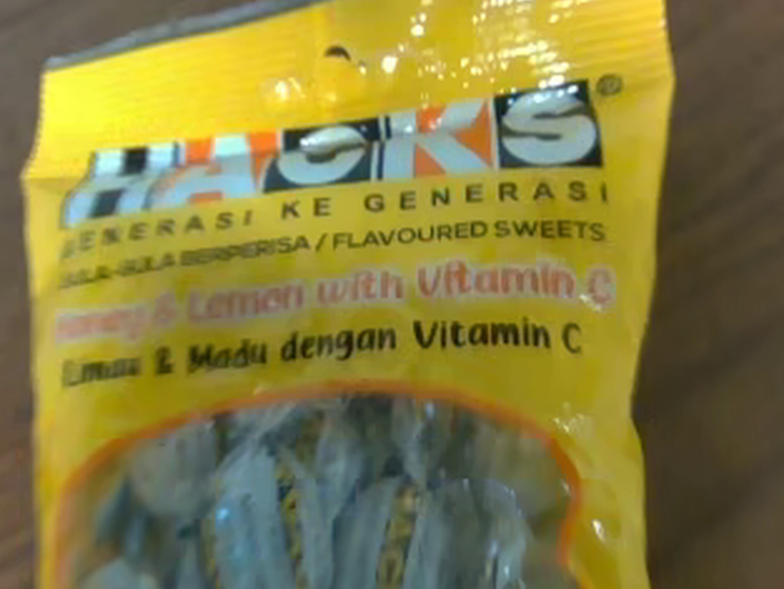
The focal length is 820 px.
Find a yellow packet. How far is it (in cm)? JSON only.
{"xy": [344, 171], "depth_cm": 12.9}
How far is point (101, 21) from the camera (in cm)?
17.2
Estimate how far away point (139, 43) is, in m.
0.157
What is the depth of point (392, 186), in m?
0.125
